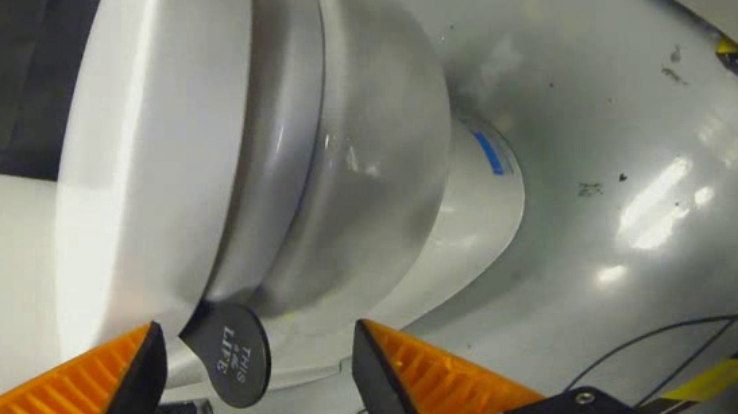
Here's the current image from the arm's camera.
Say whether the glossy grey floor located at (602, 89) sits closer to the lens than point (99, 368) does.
Nope

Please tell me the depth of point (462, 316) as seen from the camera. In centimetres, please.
I'd estimate 53.8cm.

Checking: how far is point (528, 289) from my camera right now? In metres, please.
Its depth is about 0.490m.

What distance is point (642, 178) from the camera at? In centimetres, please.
41.8cm.

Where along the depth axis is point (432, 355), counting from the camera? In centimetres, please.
Somewhere near 13.2cm.

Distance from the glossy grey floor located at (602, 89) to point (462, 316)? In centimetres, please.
They're about 35.0cm apart.

